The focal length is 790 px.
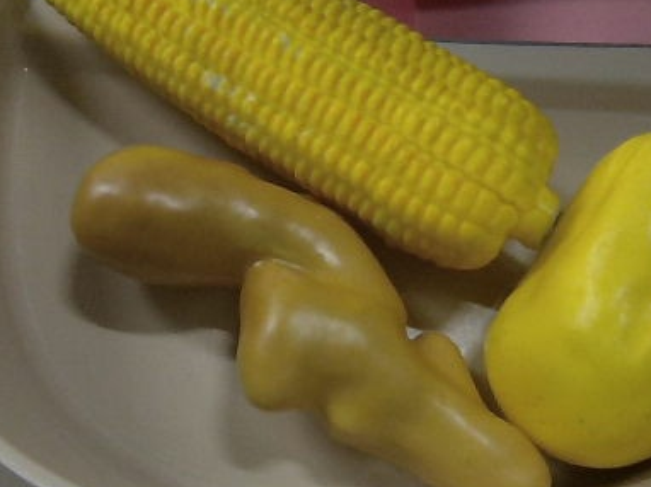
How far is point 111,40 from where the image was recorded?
0.660ft

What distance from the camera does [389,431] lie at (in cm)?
17.0

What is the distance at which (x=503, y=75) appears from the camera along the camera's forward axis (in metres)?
0.24

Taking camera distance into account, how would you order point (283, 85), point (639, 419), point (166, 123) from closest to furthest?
point (639, 419), point (283, 85), point (166, 123)

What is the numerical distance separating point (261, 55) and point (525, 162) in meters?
0.07

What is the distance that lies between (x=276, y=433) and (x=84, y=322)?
58 mm

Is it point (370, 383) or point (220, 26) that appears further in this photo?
point (220, 26)

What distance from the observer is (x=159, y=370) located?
0.671ft

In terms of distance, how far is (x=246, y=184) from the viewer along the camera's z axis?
0.19 m

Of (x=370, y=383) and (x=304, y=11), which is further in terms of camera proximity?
(x=304, y=11)

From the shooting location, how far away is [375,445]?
0.567ft

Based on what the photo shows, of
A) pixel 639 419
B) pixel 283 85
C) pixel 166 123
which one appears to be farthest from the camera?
pixel 166 123

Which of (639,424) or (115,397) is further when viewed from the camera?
(115,397)

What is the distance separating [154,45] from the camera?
0.20m

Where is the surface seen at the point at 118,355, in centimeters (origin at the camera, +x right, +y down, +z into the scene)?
(-5.3, 2.9, 20.5)

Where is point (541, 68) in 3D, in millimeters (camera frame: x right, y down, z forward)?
(64, -51, 234)

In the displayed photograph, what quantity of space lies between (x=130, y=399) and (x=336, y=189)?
2.91 inches

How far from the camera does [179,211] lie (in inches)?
7.16

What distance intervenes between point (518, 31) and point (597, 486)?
28.3 centimetres

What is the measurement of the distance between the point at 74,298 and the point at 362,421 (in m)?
0.09

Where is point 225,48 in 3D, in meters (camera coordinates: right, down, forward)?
(-0.024, -0.047, 0.191)

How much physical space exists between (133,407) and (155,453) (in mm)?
13

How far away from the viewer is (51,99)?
228 millimetres
